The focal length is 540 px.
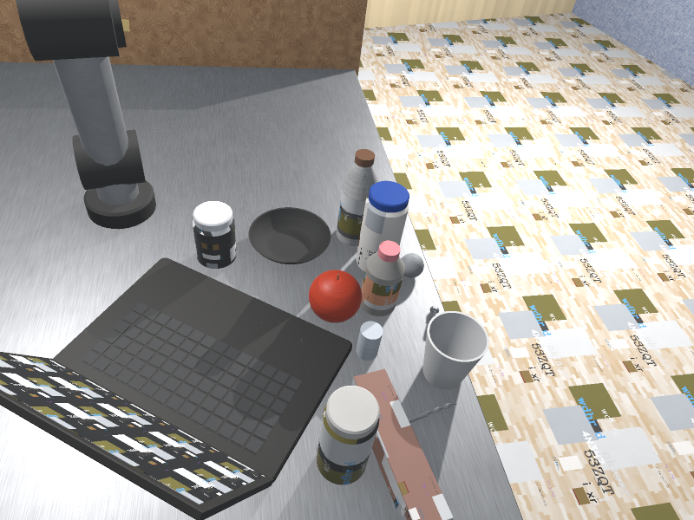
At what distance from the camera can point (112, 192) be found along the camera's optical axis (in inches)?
33.35

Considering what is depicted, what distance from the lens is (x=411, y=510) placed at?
1.877ft

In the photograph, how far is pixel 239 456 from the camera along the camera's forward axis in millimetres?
623

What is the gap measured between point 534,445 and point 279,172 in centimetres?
96.2

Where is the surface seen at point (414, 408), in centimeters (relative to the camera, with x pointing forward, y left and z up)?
(70.4, -8.8, -19.6)

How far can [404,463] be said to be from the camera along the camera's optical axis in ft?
2.00

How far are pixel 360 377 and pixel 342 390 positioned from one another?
0.12 meters

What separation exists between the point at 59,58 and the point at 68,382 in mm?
370

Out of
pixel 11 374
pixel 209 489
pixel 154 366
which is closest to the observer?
pixel 209 489

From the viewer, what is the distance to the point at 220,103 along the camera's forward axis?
1180 mm

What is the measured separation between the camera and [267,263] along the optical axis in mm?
859

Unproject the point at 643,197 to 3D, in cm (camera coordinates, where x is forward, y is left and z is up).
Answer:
(222.4, -123.1, 26.1)

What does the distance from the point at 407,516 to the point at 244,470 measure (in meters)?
0.18

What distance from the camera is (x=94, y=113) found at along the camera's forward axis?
0.70 m

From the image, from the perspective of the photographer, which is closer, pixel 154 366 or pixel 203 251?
pixel 154 366

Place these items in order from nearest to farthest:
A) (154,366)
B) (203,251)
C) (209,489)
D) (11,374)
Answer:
(209,489)
(11,374)
(154,366)
(203,251)

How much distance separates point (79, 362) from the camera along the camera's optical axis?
68.5cm

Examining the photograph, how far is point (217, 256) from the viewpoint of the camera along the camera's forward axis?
81.3 centimetres

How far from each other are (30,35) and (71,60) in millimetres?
55

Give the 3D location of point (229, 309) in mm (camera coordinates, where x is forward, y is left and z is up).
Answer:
(770, 169, -72)

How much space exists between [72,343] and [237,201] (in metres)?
0.37

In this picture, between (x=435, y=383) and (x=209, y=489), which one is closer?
(x=209, y=489)
